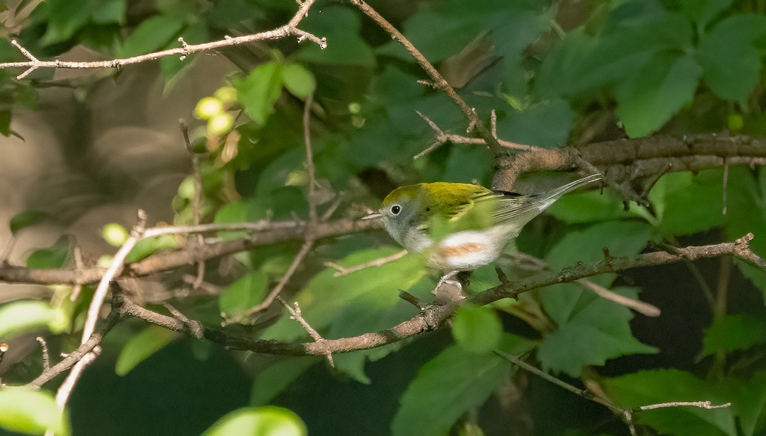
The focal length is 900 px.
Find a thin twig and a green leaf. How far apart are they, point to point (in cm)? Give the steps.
Thin twig: pixel (399, 329), depth ~ 39.1 cm
Green leaf: pixel (359, 303), depth ~ 49.7 cm
Offset across the image ~ 2.0 cm
Depth offset = 49.7 - 39.1 = 10.6 cm
Distance = sqrt(offset across the image**2 + depth offset**2) = sqrt(2.0**2 + 10.6**2) = 10.8 cm
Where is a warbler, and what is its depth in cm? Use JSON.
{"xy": [462, 219], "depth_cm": 42.9}
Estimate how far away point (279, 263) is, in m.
0.668
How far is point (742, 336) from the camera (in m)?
0.607
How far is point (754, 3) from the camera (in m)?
0.635
